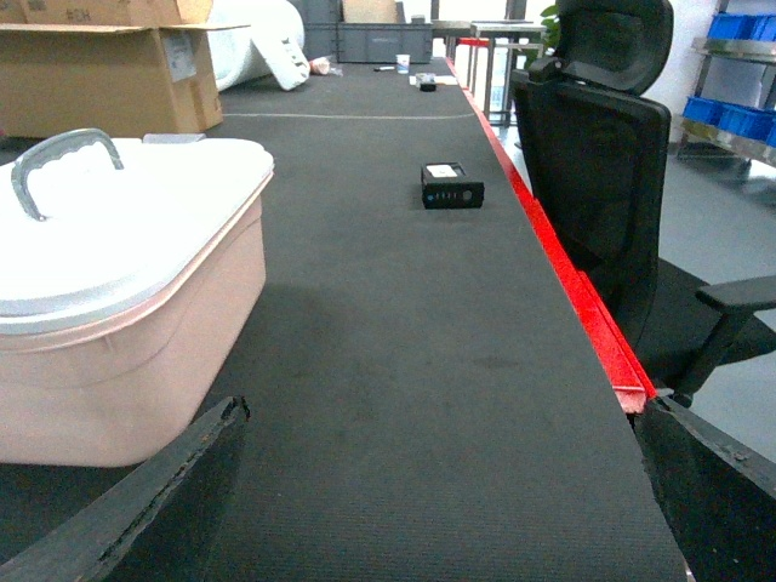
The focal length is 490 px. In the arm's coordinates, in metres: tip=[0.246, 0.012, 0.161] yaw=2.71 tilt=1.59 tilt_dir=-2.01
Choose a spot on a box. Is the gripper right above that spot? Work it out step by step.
Box: at (123, 365)
Spot straight below the gripper: below the image
Error right in the image ~ -0.171 m
Error up in the image ~ 0.152 m
Image right, in the arm's axes = (cos(yaw), sin(yaw)) = (cos(2.71), sin(2.71)) = (-0.908, 0.418)
Image up, in the arm's axes = (-sin(yaw), cos(yaw)) = (-0.418, -0.908)
Move = error right * image right + error up * image up = -0.171 * (-0.908, 0.418) + 0.152 * (-0.418, -0.908) = (0.092, -0.209) m
New position = tip + move = (0.246, 0.012) + (0.092, -0.209) = (0.338, -0.197) m
Length of the move = sqrt(0.092**2 + (-0.209)**2) = 0.228 m
Lined up (within 0.02 m)? 0.228 >= 0.02, so no
